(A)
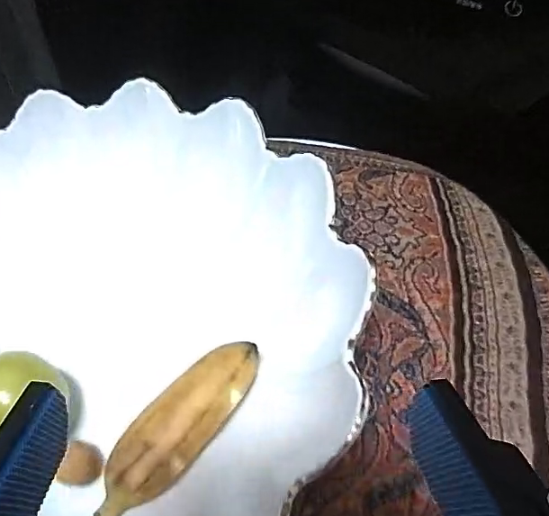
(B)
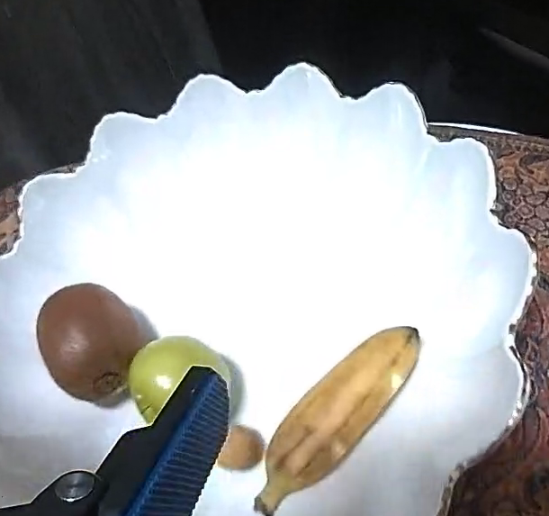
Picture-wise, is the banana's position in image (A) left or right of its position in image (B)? left
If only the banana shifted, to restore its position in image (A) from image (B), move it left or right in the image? left
